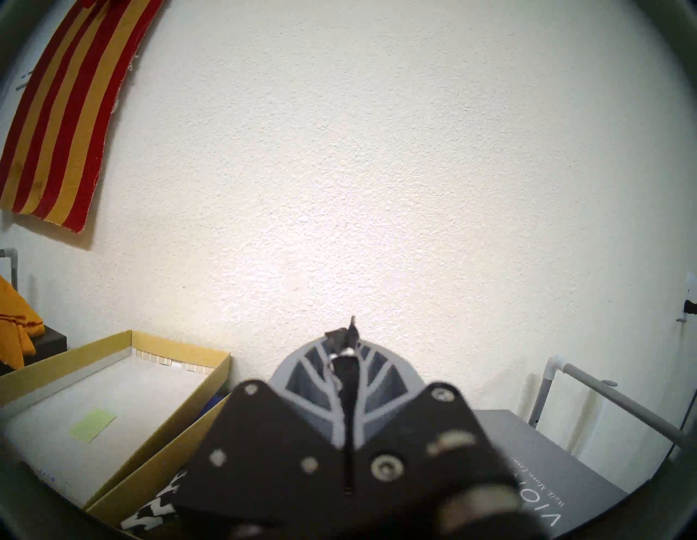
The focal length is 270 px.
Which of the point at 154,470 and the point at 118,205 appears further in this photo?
the point at 118,205

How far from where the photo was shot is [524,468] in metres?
0.195

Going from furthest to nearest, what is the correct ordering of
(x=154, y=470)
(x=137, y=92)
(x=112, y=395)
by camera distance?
(x=137, y=92)
(x=112, y=395)
(x=154, y=470)

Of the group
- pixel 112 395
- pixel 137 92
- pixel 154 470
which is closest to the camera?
pixel 154 470

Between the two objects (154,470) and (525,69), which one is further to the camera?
(525,69)

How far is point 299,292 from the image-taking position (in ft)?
1.131

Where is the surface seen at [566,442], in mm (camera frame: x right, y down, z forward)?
(398, 320, 375)

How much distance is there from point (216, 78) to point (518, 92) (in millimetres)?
431

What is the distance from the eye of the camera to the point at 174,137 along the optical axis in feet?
1.081

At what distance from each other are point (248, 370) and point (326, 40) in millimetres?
466

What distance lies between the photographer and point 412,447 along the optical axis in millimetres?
56

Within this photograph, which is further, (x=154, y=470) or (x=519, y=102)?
(x=519, y=102)

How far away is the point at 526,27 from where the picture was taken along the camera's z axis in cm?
32.6

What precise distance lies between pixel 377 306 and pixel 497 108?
1.063 feet

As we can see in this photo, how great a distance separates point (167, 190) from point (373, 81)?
312 mm

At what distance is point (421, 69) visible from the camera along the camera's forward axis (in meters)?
0.331

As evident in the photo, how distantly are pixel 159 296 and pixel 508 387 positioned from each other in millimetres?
520

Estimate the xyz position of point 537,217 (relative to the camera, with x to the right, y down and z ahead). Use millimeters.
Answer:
(274, -67, 348)

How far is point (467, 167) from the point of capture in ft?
1.119

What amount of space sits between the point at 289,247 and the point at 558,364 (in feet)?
1.262

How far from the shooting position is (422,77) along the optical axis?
332 millimetres

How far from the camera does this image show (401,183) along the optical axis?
0.340 m

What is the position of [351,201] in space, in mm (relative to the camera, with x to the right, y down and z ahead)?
(8, -81, 340)
